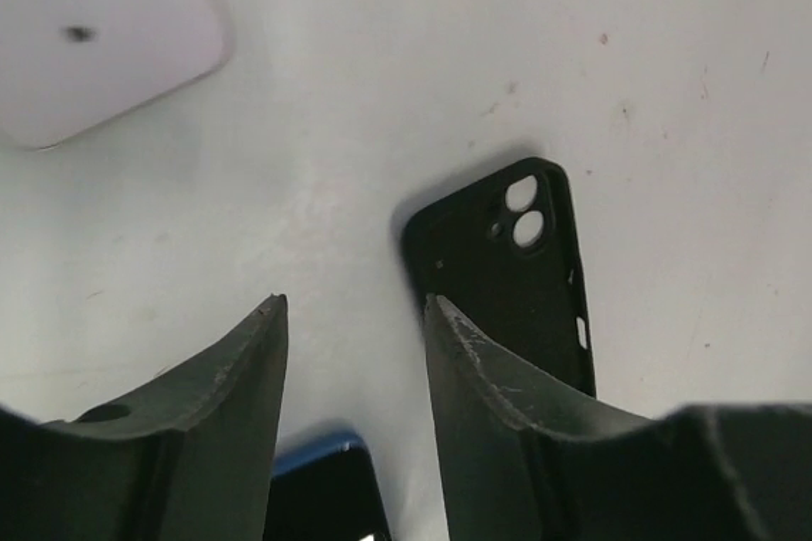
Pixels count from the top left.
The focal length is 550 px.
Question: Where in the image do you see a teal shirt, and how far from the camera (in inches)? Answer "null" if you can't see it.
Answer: null

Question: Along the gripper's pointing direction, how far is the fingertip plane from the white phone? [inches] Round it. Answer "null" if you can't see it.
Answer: Around 2 inches to go.

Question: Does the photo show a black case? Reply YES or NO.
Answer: YES

